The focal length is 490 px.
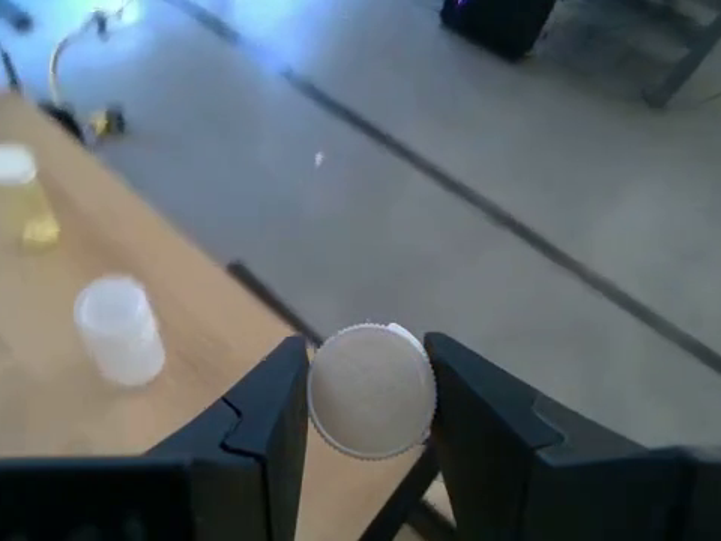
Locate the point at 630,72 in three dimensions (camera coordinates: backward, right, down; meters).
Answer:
(-2.694, 1.434, -1.056)

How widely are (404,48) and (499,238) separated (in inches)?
45.32

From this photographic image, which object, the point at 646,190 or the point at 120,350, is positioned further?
the point at 646,190

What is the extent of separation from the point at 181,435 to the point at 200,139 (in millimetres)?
1841

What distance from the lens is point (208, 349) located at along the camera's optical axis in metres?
0.270

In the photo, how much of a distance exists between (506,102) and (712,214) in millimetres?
984

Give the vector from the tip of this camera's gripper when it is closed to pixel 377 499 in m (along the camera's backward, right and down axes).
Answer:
(-0.137, 0.006, 0.097)

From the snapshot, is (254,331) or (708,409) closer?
(254,331)

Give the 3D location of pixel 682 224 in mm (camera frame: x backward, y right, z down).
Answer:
(-2074, 1310, -187)

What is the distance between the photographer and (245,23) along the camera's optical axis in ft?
7.278

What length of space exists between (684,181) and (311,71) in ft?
5.622

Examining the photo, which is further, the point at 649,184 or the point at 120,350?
the point at 649,184

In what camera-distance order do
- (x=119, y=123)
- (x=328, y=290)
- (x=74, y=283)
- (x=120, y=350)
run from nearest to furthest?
1. (x=120, y=350)
2. (x=74, y=283)
3. (x=328, y=290)
4. (x=119, y=123)

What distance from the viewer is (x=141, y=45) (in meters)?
1.978

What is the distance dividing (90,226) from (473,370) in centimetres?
28.7

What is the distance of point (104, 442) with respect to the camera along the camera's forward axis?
231 millimetres

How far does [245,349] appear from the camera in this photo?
27.6 centimetres

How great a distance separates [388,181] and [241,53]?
2.986 ft

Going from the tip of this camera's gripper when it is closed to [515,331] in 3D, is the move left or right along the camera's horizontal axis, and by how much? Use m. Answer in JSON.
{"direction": "right", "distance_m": 0.486}

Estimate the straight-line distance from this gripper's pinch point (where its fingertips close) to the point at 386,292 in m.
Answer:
1.441

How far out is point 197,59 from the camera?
1.998m

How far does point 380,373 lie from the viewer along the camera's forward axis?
0.095m

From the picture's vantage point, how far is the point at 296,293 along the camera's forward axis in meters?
1.466

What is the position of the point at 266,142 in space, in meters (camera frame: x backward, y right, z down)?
(-1.807, -0.354, -0.482)

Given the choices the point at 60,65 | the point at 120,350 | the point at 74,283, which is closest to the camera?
the point at 120,350

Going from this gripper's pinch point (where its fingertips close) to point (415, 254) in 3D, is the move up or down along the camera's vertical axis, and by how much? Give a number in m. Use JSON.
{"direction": "up", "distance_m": 0.072}

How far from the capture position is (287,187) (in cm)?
170.2
